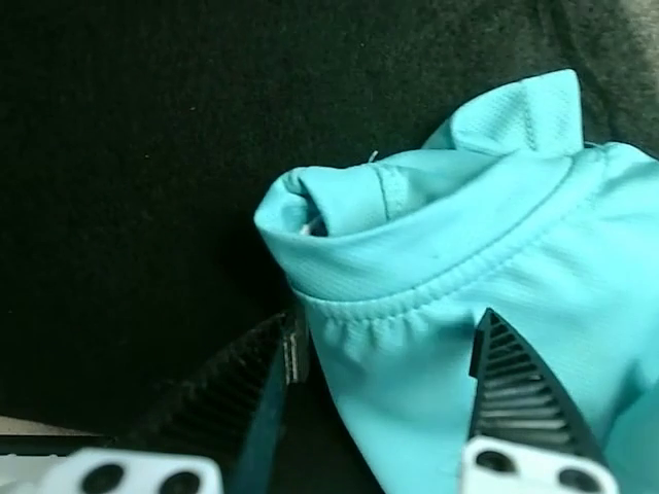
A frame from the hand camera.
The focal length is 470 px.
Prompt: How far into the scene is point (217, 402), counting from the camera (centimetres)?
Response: 9.4 cm

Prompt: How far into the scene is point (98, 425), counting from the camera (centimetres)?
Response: 20.7 cm

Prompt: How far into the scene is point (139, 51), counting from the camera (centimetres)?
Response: 18.5 cm

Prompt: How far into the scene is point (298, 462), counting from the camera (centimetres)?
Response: 20.6 cm

